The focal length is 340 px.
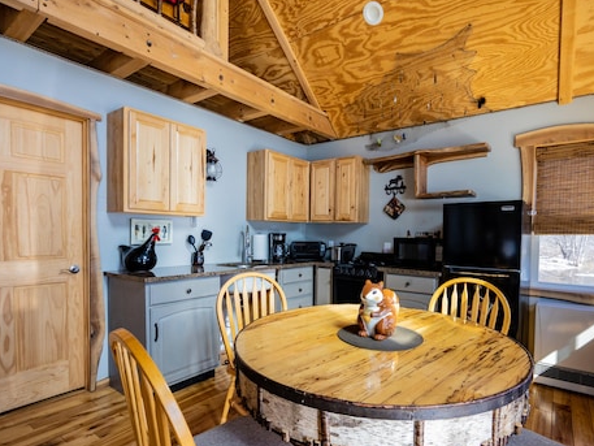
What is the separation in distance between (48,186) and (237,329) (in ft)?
5.64

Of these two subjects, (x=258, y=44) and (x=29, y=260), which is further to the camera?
(x=258, y=44)

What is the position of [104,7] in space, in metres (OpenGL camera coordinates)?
(-1.17, 1.32, -2.29)

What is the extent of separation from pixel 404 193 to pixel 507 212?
124 centimetres

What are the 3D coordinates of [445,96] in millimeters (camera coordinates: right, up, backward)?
(1467, 1231, -3375)

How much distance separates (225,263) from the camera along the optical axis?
370cm

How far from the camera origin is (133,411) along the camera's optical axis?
35.7 inches

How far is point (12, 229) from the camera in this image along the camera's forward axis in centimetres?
240

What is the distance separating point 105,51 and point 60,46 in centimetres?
27

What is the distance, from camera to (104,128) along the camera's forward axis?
280 cm

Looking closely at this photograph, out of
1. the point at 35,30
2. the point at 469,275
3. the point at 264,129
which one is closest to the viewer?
the point at 35,30

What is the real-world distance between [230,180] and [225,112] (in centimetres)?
69

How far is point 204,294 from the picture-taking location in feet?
9.36

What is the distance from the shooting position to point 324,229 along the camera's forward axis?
15.0 ft

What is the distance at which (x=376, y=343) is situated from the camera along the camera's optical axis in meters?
1.34

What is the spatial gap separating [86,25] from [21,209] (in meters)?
1.25

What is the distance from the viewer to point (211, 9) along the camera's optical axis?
9.59 ft

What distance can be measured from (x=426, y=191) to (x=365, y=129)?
1.05 metres

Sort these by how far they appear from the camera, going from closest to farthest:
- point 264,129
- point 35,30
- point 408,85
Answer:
1. point 35,30
2. point 408,85
3. point 264,129

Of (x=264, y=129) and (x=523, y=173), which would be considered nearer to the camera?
(x=523, y=173)

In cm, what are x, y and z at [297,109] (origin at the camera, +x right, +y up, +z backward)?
(2, 119, -373)

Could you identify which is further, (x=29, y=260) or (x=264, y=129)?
(x=264, y=129)

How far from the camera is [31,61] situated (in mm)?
2471
